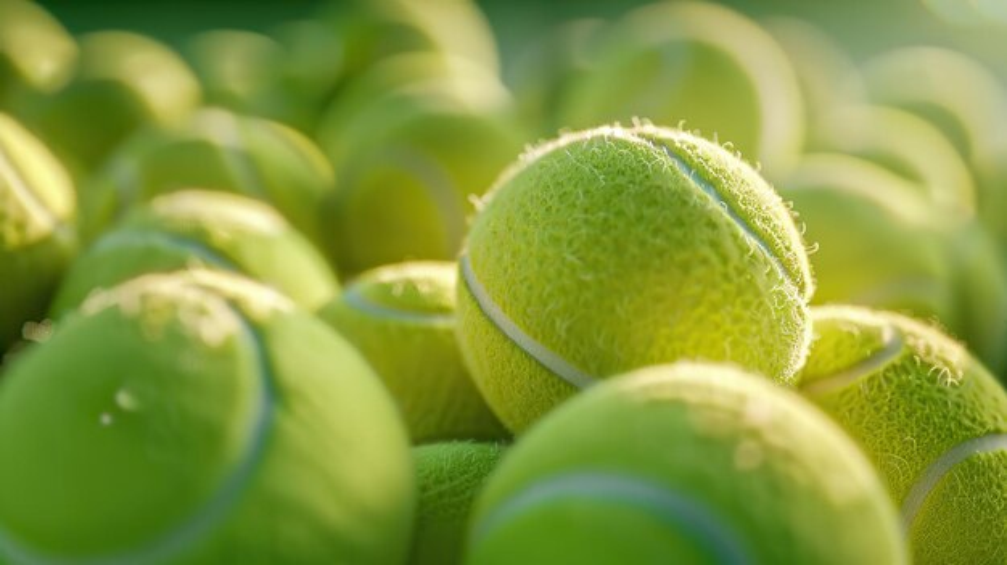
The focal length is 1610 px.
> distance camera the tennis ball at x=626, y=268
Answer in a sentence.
The estimated depth of the tennis ball at x=626, y=268 from the camera is 299mm.
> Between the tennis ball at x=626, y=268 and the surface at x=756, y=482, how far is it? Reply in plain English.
Straight-line distance, the surface at x=756, y=482 to the tennis ball at x=626, y=268: 64mm.
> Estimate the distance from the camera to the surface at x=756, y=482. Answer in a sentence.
Measured from the camera, the surface at x=756, y=482 is 247mm away.
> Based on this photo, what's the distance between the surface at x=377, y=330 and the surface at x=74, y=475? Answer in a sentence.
The straight-line distance between the surface at x=377, y=330 and the surface at x=74, y=475 is 112mm.
